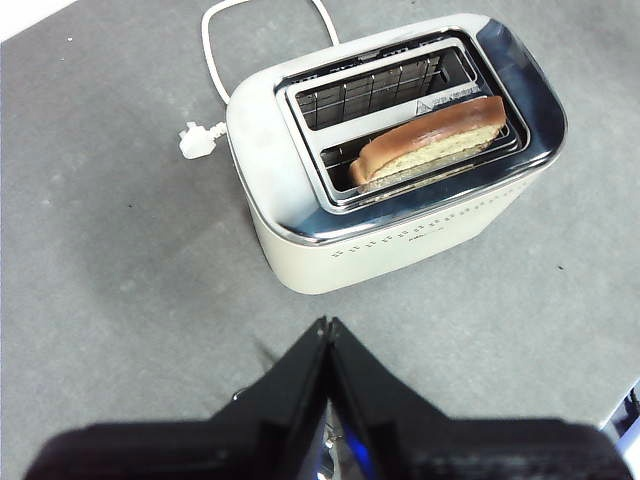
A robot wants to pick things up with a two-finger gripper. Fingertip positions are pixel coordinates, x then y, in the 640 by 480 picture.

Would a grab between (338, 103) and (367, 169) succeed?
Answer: No

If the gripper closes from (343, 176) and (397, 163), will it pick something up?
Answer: No

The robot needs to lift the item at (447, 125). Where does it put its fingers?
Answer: [[412, 107], [438, 194]]

